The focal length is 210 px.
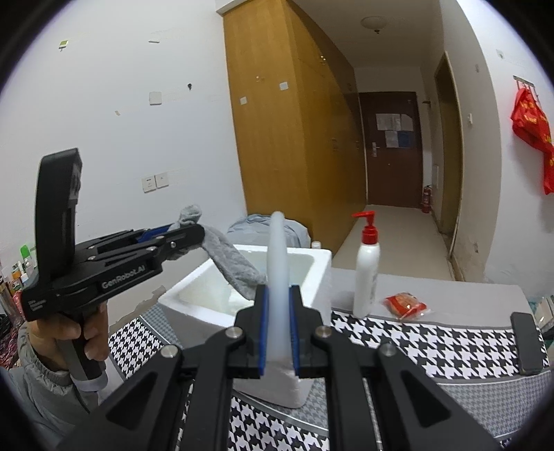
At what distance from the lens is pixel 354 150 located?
2599 mm

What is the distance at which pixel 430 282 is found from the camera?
40.0 cm

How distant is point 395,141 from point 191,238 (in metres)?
3.788

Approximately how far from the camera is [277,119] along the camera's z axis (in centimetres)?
132.0

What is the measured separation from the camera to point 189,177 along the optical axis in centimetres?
125.9

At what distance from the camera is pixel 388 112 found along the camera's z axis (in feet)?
9.051

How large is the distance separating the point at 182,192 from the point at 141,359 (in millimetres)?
1115

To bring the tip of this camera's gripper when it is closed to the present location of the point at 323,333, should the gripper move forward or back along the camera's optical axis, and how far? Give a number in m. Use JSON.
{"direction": "back", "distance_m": 0.058}

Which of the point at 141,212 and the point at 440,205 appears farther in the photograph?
the point at 440,205

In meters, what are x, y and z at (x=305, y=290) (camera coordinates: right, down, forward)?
(0.030, 0.057, 0.219)

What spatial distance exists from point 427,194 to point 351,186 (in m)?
1.535

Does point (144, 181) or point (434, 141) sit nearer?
point (144, 181)

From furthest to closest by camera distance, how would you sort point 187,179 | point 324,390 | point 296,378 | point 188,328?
point 187,179 → point 324,390 → point 188,328 → point 296,378

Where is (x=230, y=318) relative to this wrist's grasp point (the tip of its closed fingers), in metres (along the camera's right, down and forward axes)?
(-0.046, 0.042, 0.060)

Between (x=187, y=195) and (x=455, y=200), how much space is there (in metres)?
2.808

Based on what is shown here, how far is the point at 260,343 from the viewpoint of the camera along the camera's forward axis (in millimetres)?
71

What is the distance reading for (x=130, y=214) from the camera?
3.136ft

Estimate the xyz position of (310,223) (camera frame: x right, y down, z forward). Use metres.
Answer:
(0.238, -0.094, 1.530)

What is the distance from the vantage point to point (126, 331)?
37.3 cm

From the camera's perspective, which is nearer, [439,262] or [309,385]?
[309,385]

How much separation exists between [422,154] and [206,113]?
129.88 inches

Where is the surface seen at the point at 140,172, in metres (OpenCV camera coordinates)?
(-0.764, -0.354, 0.967)

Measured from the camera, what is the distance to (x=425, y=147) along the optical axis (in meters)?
2.666

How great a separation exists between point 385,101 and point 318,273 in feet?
12.499

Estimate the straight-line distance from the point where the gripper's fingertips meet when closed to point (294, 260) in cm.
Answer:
18.1

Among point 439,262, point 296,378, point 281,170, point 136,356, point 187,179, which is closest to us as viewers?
point 296,378

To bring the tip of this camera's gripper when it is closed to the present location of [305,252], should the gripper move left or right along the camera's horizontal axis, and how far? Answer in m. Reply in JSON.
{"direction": "right", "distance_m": 0.040}
